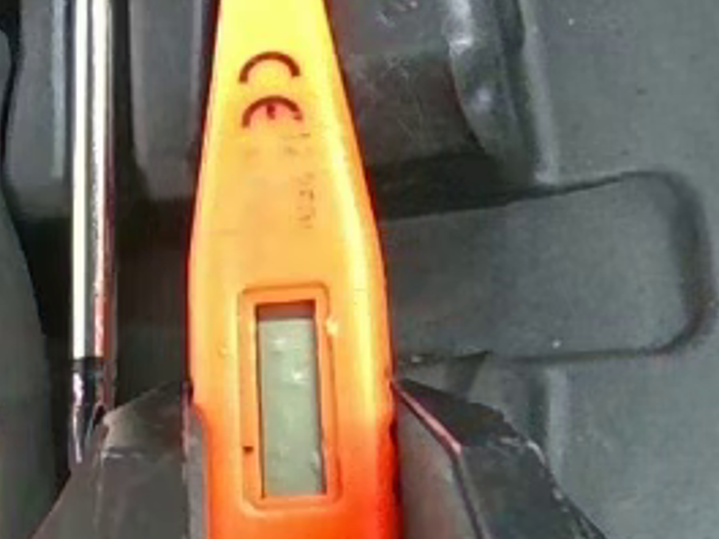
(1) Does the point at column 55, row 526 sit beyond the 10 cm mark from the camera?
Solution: no
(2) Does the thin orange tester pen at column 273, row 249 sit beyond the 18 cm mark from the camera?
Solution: no
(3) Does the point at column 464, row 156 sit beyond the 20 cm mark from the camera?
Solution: no
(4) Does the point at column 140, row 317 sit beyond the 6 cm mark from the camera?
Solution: yes
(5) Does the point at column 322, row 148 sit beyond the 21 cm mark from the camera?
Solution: no
